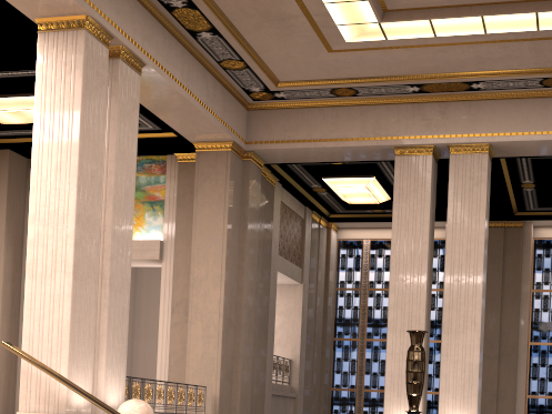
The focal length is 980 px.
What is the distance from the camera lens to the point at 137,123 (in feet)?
49.6

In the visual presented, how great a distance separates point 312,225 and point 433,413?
18.8 feet

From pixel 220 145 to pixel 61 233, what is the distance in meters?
6.37

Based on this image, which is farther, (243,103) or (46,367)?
(243,103)

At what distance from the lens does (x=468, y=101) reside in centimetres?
1847

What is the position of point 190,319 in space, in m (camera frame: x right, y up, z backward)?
(-1.62, -2.10, -18.56)

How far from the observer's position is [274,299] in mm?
21532

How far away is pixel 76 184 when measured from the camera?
522 inches

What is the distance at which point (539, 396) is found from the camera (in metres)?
24.0

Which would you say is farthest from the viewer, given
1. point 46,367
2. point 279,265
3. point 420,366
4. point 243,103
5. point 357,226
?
point 357,226

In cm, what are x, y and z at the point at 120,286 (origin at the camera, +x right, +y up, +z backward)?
(-226, -115, -1432)

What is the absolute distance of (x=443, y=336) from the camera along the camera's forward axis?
17.8 meters

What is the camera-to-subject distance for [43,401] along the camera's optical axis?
41.8 feet

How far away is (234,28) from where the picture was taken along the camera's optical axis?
644 inches

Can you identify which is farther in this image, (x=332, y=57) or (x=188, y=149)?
(x=188, y=149)

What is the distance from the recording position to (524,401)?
2356 centimetres

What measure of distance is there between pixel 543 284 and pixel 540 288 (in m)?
0.12

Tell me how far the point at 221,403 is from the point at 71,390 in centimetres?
577

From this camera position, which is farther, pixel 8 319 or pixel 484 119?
pixel 8 319

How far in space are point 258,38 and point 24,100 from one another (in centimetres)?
419

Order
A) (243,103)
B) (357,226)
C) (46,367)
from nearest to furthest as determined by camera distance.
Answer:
(46,367), (243,103), (357,226)

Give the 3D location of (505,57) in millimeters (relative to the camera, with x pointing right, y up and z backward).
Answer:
(3802, 2425, -16892)

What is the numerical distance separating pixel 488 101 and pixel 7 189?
9.58 m
